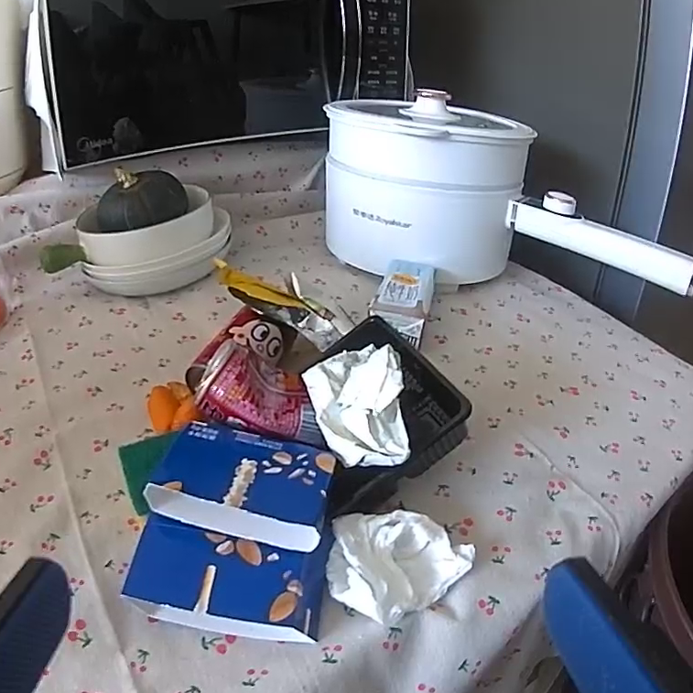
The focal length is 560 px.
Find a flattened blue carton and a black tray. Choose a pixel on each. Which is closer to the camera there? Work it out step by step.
Flattened blue carton: at (233, 532), depth ≈ 28.8 cm
Black tray: at (421, 404), depth ≈ 35.9 cm
Comparison: 28.8 < 35.9
Answer: flattened blue carton
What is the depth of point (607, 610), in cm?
8.4
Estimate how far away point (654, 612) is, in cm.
32.0
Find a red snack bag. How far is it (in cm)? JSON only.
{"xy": [252, 381], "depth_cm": 33.4}
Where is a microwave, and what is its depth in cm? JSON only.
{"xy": [229, 56], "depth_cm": 55.7}
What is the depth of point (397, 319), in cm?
46.2
